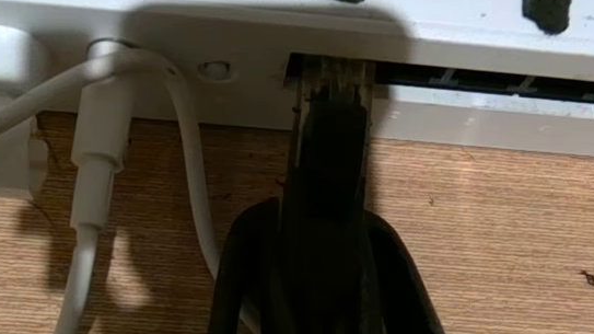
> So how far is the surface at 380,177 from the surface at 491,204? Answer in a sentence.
The actual distance between the surface at 380,177 and the surface at 491,204 is close to 0.9 inches.
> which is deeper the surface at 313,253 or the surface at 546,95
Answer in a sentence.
Comparing the surface at 546,95 and the surface at 313,253, the more distant object is the surface at 546,95.
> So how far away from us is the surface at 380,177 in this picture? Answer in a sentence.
The distance from the camera to the surface at 380,177 is 5.3 inches.
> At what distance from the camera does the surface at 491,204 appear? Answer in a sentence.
Measured from the camera, the surface at 491,204 is 5.4 inches away.
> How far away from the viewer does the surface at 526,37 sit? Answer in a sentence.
The distance from the camera to the surface at 526,37 is 4.3 inches.
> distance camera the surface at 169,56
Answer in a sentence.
The depth of the surface at 169,56 is 4.4 inches.
